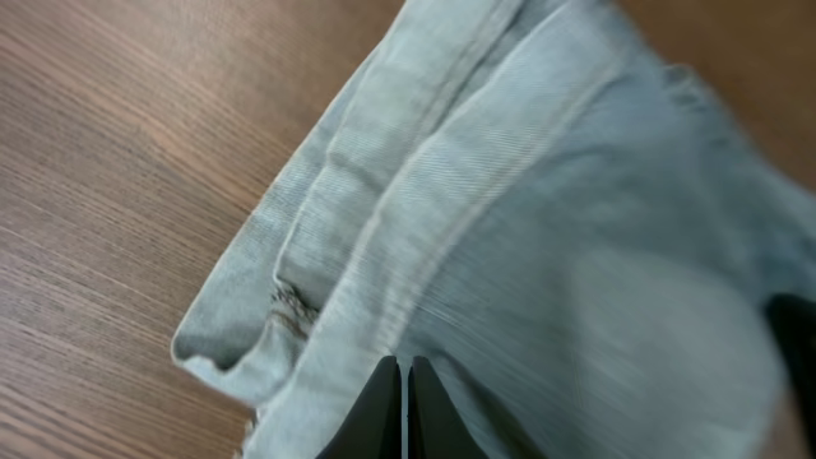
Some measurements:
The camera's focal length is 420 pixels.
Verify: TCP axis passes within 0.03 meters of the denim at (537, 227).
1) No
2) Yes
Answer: 1) No
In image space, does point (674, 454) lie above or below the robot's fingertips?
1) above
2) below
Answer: 2) below
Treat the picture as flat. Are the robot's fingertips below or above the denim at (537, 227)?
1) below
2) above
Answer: 1) below
